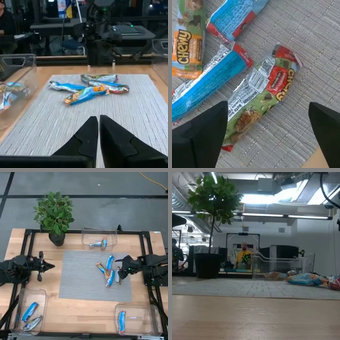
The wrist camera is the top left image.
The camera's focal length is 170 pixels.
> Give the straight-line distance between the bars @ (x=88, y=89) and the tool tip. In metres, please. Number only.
0.346
